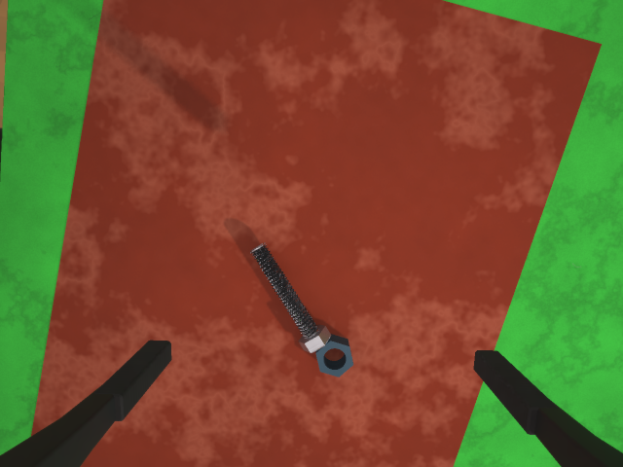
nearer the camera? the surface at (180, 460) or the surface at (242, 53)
It's the surface at (242, 53).

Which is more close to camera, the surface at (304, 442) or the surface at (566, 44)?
The surface at (566, 44) is closer to the camera.

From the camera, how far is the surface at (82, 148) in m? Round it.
0.20m, roughly.

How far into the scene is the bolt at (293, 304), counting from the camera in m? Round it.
The camera is 0.19m from the bolt at (293, 304).

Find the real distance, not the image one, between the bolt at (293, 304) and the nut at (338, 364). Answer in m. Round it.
It's about 0.05m.

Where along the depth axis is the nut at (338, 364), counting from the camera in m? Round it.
It's 0.20m away.

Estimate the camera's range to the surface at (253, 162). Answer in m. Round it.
0.20m or so.

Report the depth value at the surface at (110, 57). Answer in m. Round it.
Approximately 0.19m.

